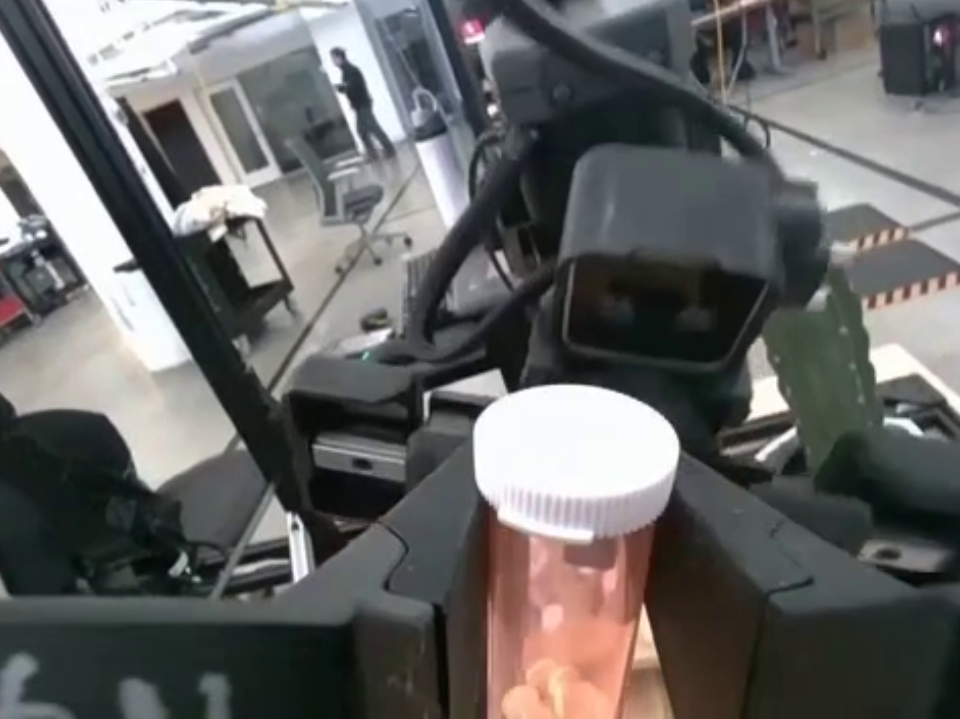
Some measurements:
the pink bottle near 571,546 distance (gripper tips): 29 mm
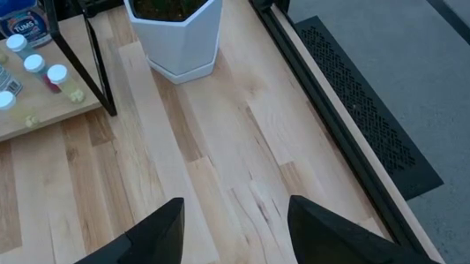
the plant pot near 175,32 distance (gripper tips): 331 mm
